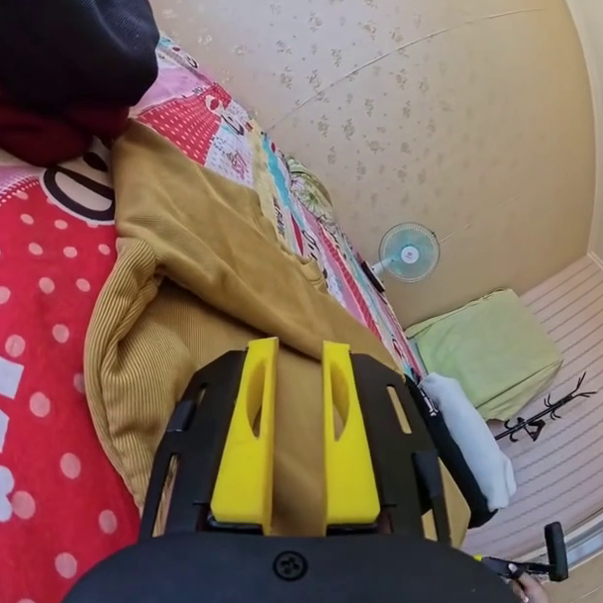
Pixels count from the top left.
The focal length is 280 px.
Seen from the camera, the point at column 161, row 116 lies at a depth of 14 inches.
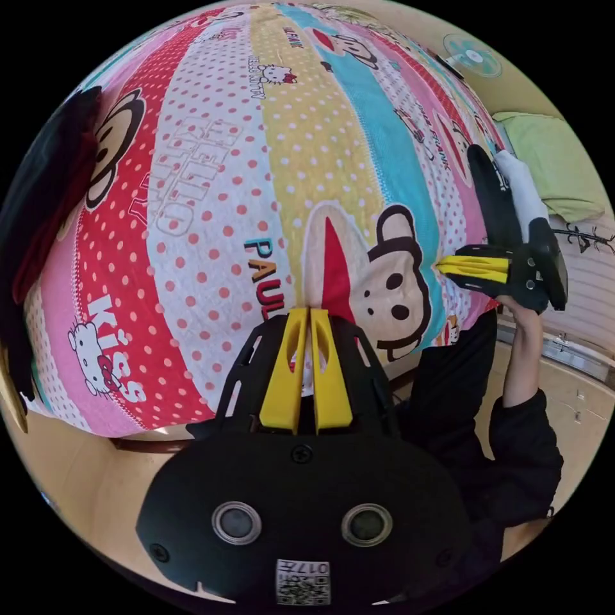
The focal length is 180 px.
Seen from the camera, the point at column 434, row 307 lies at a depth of 10 inches.
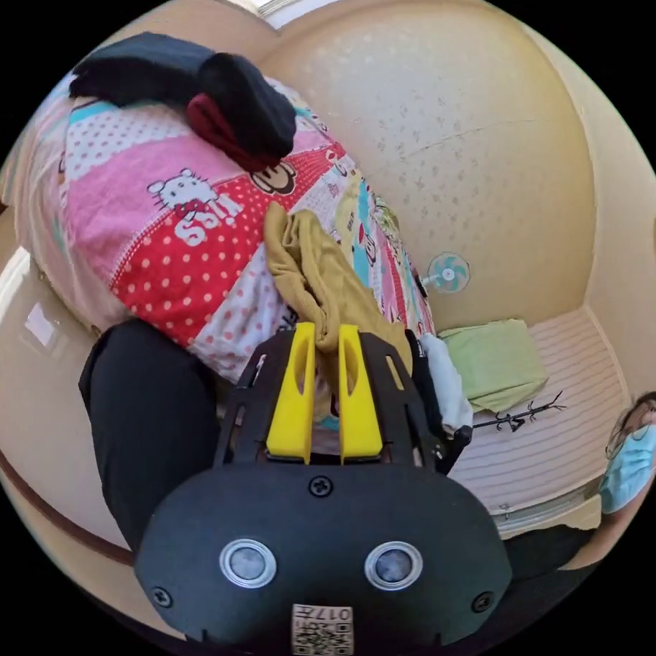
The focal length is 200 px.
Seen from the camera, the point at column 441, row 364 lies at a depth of 28 inches.
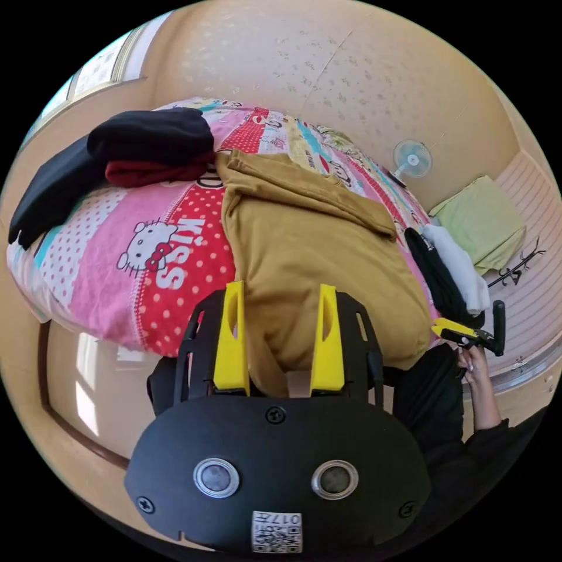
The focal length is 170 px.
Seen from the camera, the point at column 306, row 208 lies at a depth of 13 inches.
